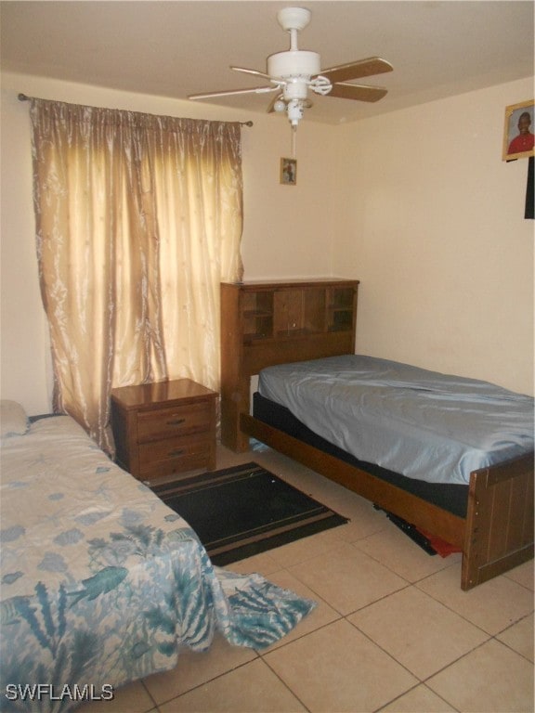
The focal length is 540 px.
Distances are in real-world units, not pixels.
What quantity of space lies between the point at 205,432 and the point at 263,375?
0.59m

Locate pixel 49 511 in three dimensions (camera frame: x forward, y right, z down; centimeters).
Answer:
(212, -85, 61)

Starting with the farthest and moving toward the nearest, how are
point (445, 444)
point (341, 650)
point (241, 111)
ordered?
point (241, 111) > point (445, 444) > point (341, 650)

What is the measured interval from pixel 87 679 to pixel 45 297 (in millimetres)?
2289

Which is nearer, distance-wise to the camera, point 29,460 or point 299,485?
point 29,460

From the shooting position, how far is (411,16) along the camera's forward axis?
2.27 metres

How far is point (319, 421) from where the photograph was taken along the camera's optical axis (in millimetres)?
3316

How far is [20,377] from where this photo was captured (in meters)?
3.44

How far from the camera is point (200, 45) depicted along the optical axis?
2607 millimetres

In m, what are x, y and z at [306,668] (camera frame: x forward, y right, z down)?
(2.00, 0.14, 1.16)

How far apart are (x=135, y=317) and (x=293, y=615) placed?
2.22m

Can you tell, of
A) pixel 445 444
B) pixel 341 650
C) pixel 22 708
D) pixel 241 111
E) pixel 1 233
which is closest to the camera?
pixel 22 708

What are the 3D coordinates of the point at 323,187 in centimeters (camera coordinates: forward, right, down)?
(448, 46, -140)

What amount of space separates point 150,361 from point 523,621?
2.66m

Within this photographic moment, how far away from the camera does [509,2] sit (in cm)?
212

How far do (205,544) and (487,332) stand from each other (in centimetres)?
215

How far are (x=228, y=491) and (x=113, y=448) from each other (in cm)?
90

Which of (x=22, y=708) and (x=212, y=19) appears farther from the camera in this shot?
(x=212, y=19)

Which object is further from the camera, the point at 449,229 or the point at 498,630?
the point at 449,229

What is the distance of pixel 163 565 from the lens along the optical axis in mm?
1890

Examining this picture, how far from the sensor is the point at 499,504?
95.3 inches

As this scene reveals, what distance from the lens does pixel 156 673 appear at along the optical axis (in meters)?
1.95

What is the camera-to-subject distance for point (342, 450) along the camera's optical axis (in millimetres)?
3150
